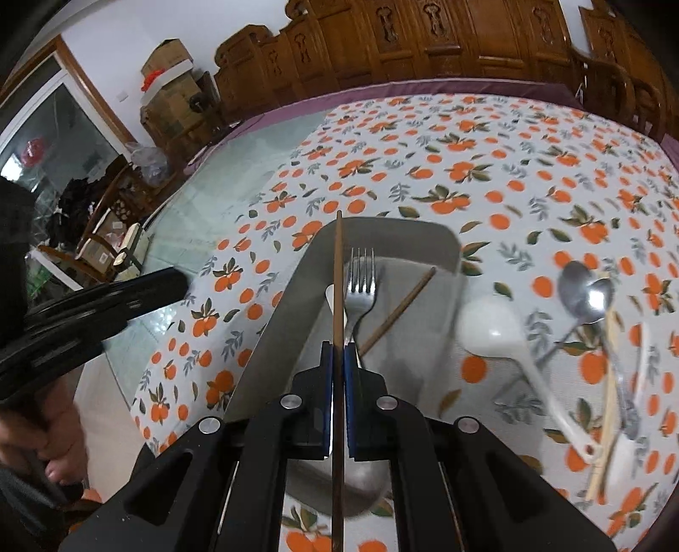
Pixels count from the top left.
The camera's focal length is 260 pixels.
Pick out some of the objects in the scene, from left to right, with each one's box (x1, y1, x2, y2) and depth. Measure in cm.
1. clear plastic bag: [126, 142, 171, 186], 133.8 cm
2. wooden chair: [140, 104, 226, 173], 135.4 cm
3. cardboard box: [144, 73, 203, 139], 122.2 cm
4. gray plastic tray: [224, 217, 464, 517], 19.0 cm
5. silver metal fork: [344, 248, 376, 345], 23.2 cm
6. white plastic spoon: [456, 296, 601, 464], 17.1 cm

